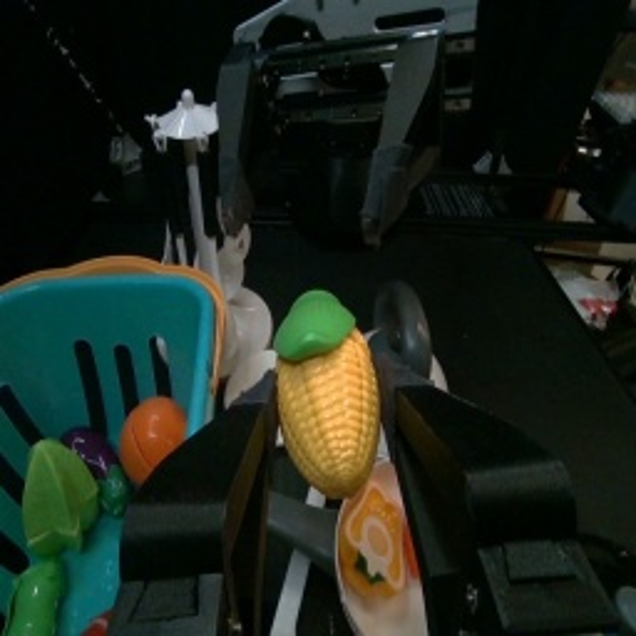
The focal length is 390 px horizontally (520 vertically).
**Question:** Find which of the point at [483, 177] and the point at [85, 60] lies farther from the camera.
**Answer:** the point at [483, 177]

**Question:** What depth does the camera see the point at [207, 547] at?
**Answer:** 0.069 metres

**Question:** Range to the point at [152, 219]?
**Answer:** 0.730 metres

